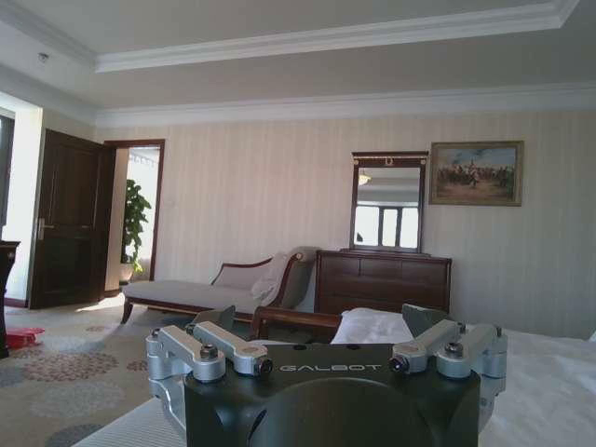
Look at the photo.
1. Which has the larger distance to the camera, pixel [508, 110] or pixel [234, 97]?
pixel [234, 97]
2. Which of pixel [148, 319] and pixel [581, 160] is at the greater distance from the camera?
pixel [148, 319]
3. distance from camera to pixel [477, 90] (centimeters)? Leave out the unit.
343
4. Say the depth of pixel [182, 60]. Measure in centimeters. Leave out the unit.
325
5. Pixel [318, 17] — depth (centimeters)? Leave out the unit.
269
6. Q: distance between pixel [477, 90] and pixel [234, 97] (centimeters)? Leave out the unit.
245
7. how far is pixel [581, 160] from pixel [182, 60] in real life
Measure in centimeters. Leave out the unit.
362
